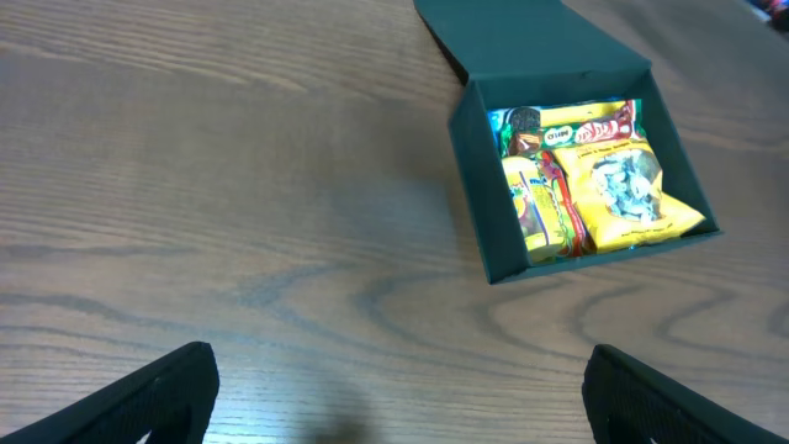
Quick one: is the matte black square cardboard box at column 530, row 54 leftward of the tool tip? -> No
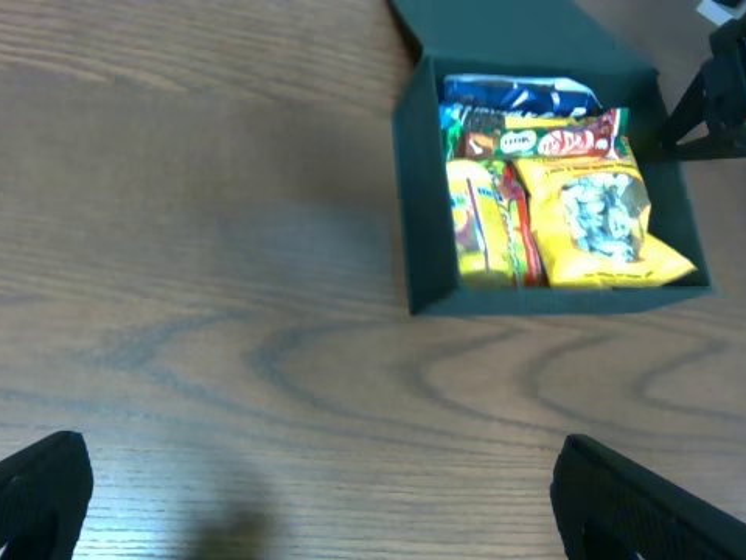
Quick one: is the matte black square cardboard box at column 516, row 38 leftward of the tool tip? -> No
